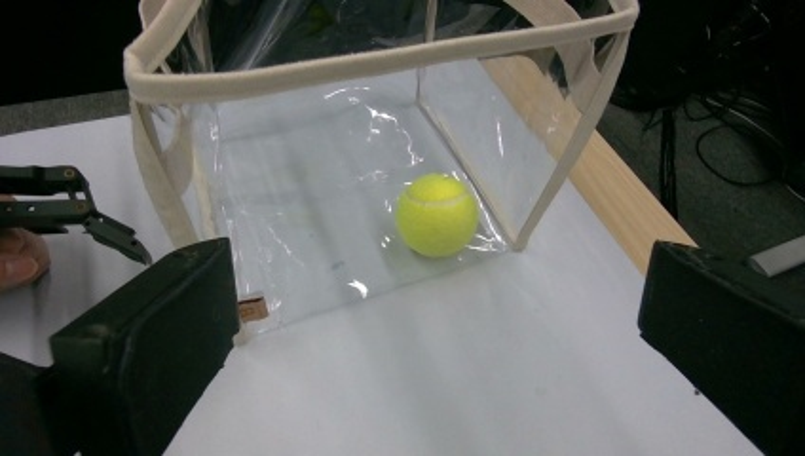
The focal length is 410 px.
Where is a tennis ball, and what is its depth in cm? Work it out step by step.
Pixel: (437, 208)
Edge pixels: (408, 187), (465, 244)
Size in the image = sqrt((465 - 408)^2 + (244 - 187)^2) = 81 px
Physical size ≈ 6.2 cm
Depth = focal length * physical size / size in the image = 410 * 6.2 / 81 = 31.4 cm
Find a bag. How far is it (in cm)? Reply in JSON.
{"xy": [312, 99], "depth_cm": 44.2}
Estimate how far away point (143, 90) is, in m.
0.132
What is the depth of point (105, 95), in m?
1.221
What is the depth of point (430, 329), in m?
0.321
